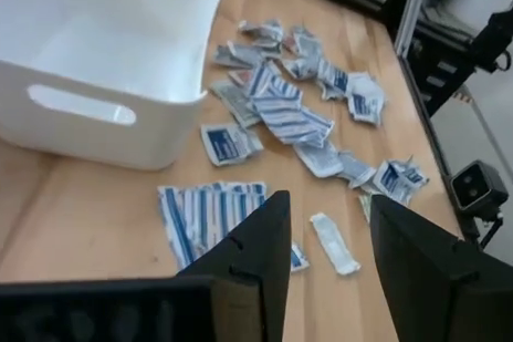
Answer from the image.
Seen through the front of a slide of this image, which side holds the small white packet near (345, 263), right or left?
=> right
If every pixel's y were replaced by height minus y, which side would the small white packet near (345, 263) land on, right or left?
=> right
